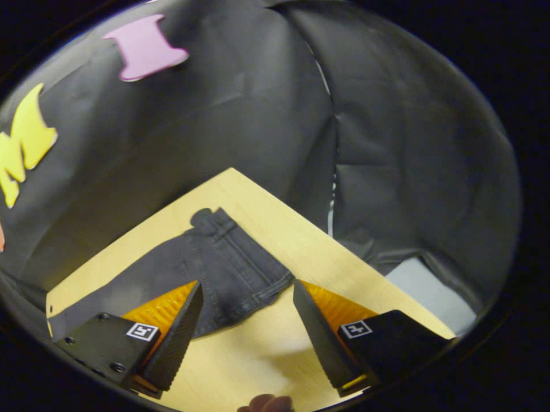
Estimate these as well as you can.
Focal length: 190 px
Input: The spot at pixel x=359, y=133 — depth? (Unit: millimetres)
Output: 529 millimetres.
Input: Based on this photo, what's the distance between the spot at pixel x=359, y=133 and the spot at pixel x=370, y=149? (Unit: millimetres)
Output: 72 millimetres.
Input: Give the depth of the spot at pixel x=347, y=135 relative to the camera. (Unit: millimetres)
Output: 556 millimetres.
Input: Find the depth of the spot at pixel x=150, y=125. (Unit: millimetres)
Output: 336 millimetres.
Input: how far away is the spot at pixel x=267, y=231 from the spot at pixel x=150, y=125
(Unit: millimetres)
Output: 405 millimetres.
